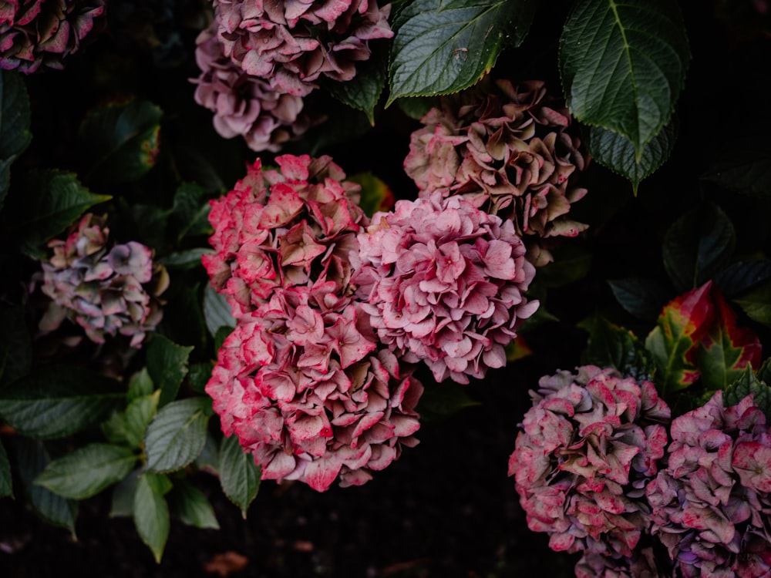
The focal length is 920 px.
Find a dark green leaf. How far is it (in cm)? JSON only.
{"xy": [87, 470], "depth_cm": 86.6}
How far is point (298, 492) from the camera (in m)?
1.151
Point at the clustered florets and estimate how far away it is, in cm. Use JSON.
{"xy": [590, 462], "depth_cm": 63.3}
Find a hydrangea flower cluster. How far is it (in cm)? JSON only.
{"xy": [314, 389], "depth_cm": 63.4}
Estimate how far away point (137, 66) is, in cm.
96.5
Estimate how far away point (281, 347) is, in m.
0.642
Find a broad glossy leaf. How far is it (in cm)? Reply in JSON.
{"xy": [679, 338], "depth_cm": 72.9}
